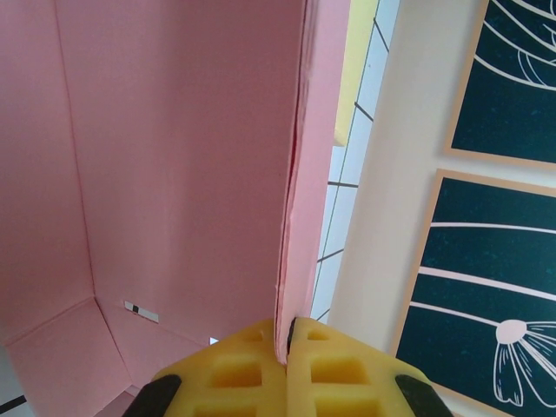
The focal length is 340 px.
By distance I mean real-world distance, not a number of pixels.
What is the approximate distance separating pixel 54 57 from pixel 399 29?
0.52m

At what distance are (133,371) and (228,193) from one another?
11.7cm

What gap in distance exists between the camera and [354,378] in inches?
2.73

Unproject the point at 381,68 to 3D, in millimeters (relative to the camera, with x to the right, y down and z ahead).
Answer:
(148, -204, 484)

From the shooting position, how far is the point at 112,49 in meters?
0.12

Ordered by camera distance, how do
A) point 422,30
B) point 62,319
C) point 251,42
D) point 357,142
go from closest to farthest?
point 251,42
point 62,319
point 357,142
point 422,30

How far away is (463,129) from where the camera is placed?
491 mm

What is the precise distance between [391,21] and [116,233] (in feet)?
1.58

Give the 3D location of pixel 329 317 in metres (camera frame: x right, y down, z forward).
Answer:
(0.085, 0.172, 0.561)

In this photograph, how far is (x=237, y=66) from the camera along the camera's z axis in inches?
3.78

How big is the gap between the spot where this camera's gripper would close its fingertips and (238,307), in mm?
32

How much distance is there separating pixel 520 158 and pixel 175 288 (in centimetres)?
50.6

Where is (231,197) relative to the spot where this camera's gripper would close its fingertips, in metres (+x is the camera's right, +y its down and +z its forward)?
(-0.017, -0.039, 0.018)

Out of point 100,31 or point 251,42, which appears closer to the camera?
point 251,42

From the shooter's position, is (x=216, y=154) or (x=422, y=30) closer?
(x=216, y=154)

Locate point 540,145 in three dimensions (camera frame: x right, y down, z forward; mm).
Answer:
(350, -89, 452)

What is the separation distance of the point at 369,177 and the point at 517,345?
1.026ft

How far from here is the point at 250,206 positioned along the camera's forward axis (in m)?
0.11

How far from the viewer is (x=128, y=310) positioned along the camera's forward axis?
155 mm

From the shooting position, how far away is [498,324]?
0.48 meters

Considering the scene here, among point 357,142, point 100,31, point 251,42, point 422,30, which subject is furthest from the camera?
point 422,30

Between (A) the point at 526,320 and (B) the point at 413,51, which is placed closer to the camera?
(A) the point at 526,320

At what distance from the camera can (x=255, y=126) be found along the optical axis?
0.321ft

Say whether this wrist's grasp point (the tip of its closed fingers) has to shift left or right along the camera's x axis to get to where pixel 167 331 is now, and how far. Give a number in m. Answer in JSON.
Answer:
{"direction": "left", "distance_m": 0.049}

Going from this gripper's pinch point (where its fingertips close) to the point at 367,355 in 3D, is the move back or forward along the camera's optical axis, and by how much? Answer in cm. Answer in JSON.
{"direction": "back", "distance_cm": 2.4}

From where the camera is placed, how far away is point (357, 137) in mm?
458

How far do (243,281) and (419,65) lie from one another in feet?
1.69
